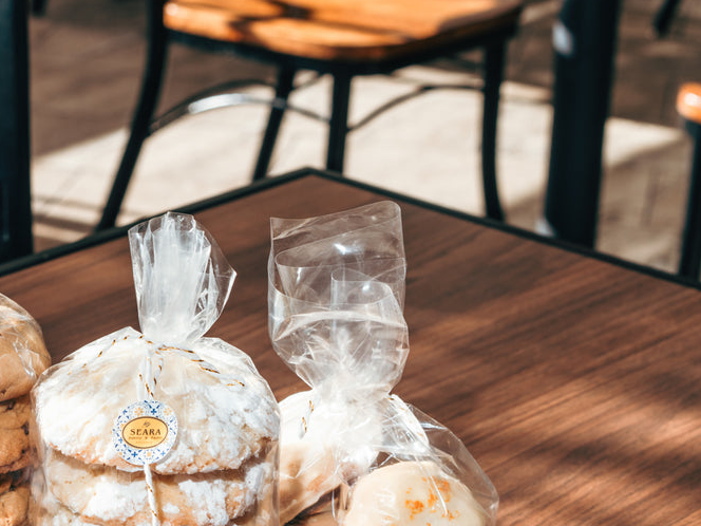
- How much distance separates the camera from the bag of glazed cookie located at x=154, y=511?
- 0.95 m.
- If you measured straight from the wooden chair seat located at x=340, y=12 to the bag of glazed cookie located at x=154, y=511 with a ruler, what would you get?
- 1.73 m.
